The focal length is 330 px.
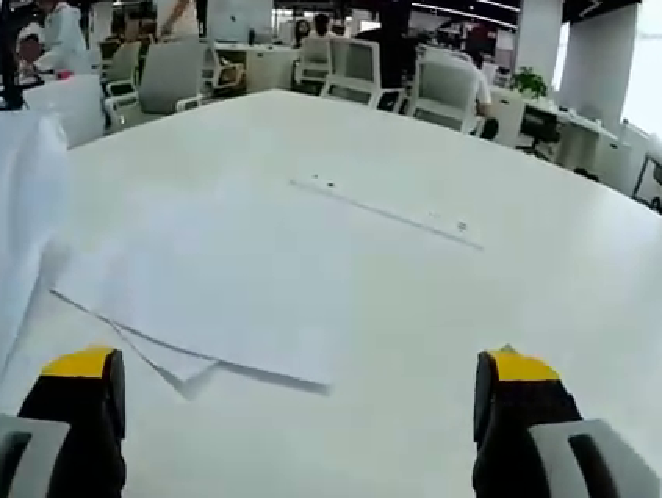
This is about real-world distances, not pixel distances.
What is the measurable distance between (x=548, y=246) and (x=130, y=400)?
53.1 cm

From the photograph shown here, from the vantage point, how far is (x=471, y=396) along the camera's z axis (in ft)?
0.740

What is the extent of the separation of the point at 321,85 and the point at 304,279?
11.719 ft

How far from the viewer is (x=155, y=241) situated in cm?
32.5

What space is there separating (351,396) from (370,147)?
52.5cm

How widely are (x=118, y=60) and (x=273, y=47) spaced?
6.565 ft

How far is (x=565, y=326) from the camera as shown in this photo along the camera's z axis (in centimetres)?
29.0

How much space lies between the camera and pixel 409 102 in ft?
7.614

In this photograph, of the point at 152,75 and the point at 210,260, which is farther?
the point at 152,75

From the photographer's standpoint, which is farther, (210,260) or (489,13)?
(489,13)

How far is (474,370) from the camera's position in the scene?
24.7 centimetres

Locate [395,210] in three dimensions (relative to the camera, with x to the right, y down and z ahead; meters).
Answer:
(0.089, -0.051, 0.446)

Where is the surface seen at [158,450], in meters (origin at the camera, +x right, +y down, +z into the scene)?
(-0.104, 0.134, 0.161)

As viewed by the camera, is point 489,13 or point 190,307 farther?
point 489,13

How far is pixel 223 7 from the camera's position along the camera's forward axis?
4422 mm

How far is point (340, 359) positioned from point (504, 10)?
23.245 feet

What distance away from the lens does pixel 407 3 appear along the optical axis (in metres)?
2.311

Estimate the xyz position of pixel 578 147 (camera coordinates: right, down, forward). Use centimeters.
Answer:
(260.8, -92.6, 259.4)

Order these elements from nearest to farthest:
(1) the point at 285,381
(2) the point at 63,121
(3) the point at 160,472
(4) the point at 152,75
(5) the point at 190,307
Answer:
(3) the point at 160,472, (1) the point at 285,381, (5) the point at 190,307, (2) the point at 63,121, (4) the point at 152,75

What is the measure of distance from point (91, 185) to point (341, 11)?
574.1cm

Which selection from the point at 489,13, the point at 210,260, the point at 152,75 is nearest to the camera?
the point at 210,260

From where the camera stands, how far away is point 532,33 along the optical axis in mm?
3722

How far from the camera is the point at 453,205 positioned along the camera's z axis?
47.9cm
